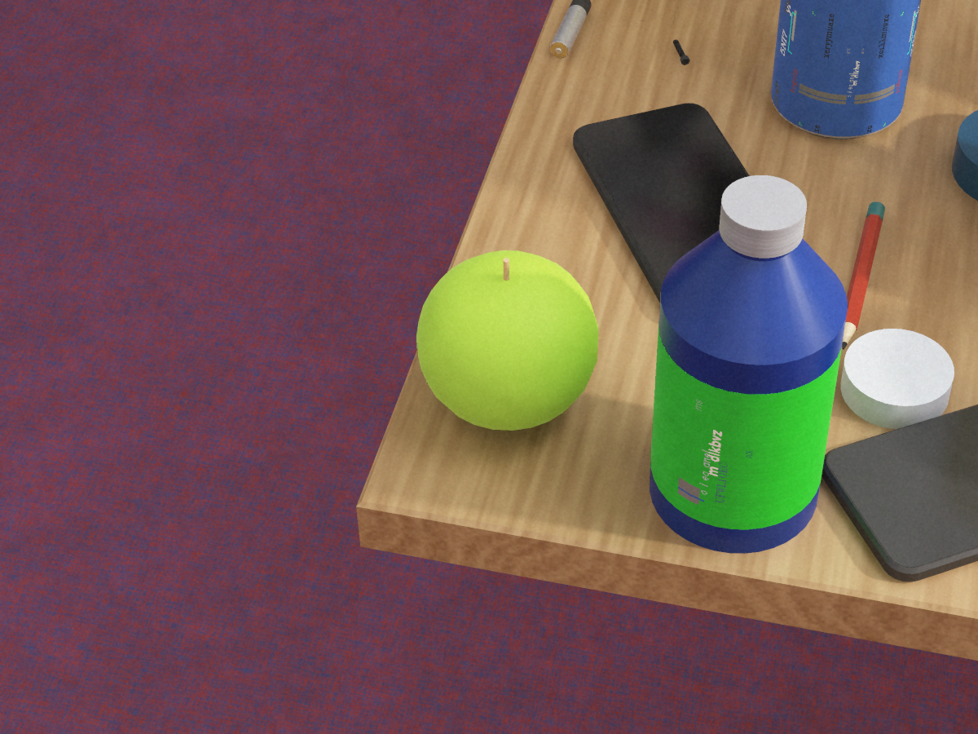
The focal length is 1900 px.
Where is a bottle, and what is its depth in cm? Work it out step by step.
Pixel: (746, 375)
Endpoints: (657, 350), (836, 377)
Size in pixels = sqrt((836 - 657)^2 + (377 - 350)^2) = 181 px
Real size: about 6.7 cm
Distance from the camera = focal length * real size / size in pixels = 1900 * 6.7 / 181 = 70.3 cm
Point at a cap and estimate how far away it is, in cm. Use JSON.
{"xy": [896, 378], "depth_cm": 80.4}
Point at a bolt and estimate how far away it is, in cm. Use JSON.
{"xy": [681, 53], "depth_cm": 98.6}
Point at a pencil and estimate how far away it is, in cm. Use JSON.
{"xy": [862, 268], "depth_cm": 86.3}
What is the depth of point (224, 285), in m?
1.869
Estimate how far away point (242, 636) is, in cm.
157.0
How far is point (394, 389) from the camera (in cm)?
176.5
